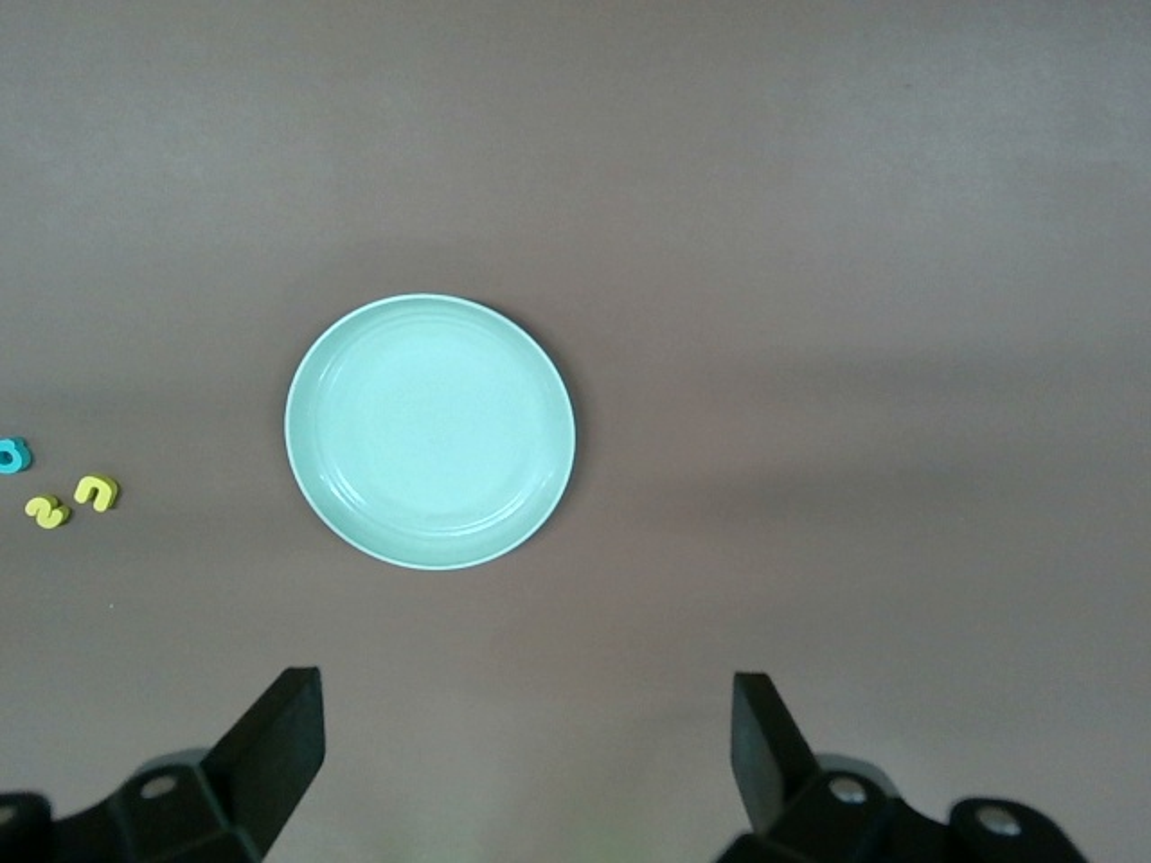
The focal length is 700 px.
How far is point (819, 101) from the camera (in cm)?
45.1
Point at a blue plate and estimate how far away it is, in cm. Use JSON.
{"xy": [428, 423], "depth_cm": 49.9}
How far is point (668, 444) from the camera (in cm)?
51.3
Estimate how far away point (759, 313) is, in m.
0.488
